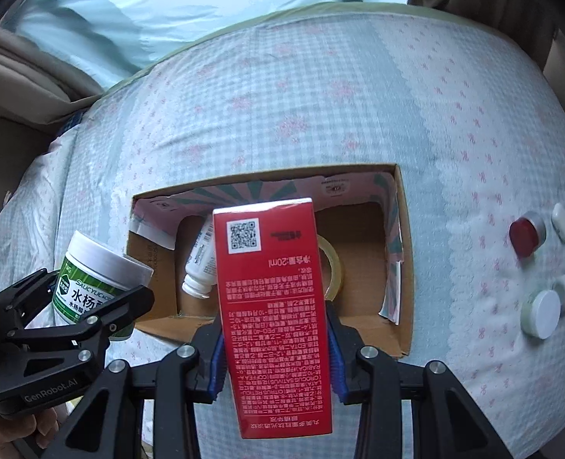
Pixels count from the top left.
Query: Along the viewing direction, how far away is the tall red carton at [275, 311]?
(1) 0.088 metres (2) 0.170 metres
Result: (1) 0.088 metres
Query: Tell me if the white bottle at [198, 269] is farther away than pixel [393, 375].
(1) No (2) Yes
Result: (2) Yes
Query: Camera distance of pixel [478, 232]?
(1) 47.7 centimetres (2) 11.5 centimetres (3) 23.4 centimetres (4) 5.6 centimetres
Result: (3) 23.4 centimetres
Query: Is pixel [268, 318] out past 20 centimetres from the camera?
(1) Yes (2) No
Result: (2) No
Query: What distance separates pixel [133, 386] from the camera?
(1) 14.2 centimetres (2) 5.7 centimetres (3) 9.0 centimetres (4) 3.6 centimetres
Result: (2) 5.7 centimetres
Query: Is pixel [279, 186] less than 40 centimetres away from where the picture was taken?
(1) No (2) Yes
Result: (2) Yes
